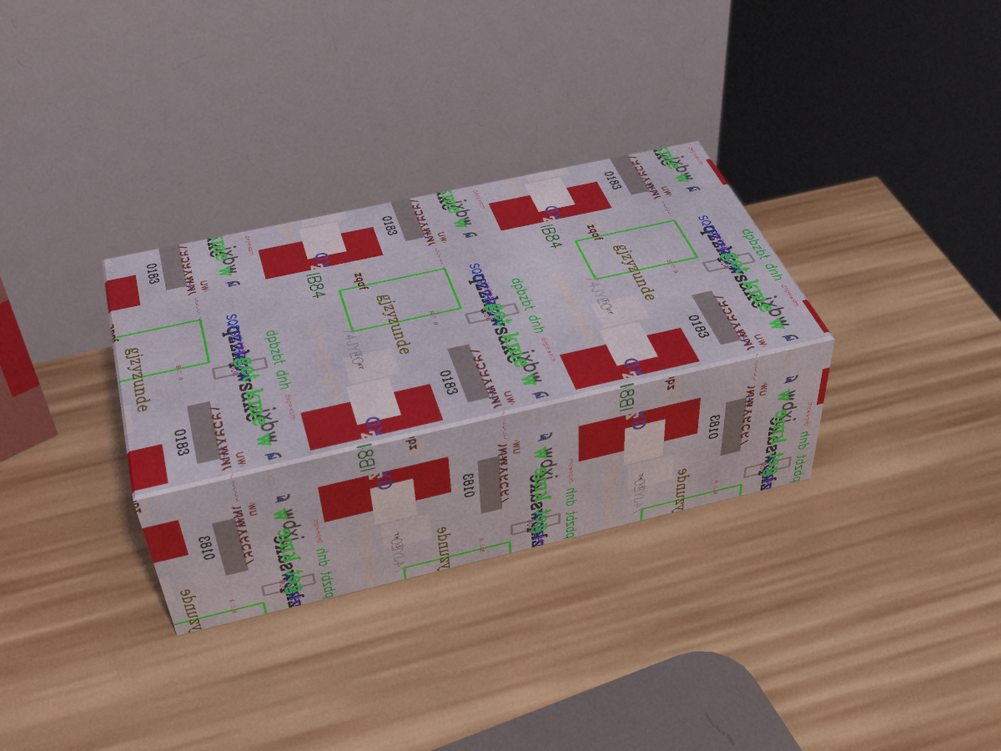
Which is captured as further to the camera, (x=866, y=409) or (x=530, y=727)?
(x=866, y=409)

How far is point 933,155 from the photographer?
202.1 cm

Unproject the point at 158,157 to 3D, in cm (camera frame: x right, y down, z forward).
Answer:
(-14.5, -9.2, 59.6)

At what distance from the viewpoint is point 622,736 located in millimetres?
348

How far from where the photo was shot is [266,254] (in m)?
0.40

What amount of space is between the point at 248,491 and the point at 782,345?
0.14 metres

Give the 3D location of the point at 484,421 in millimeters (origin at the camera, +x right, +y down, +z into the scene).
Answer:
(-4, 12, 353)

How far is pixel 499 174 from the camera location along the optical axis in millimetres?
656

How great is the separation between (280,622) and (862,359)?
0.650 ft

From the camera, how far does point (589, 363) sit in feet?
1.20

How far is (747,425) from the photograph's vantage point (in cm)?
38.3

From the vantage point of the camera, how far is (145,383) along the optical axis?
14.36 inches

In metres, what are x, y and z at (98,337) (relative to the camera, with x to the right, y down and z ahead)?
(-0.185, -0.018, 0.650)

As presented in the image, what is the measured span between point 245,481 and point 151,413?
34mm

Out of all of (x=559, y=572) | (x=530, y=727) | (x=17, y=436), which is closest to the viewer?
(x=530, y=727)

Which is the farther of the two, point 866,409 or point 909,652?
point 866,409

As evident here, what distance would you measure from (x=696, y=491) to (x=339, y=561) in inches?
4.01

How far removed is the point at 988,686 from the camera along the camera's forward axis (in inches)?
14.01

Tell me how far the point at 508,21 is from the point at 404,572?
30.2 centimetres

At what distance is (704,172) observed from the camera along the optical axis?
42.2 cm

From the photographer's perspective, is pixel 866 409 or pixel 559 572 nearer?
pixel 559 572

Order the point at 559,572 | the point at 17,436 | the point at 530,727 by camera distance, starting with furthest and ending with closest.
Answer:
1. the point at 17,436
2. the point at 559,572
3. the point at 530,727
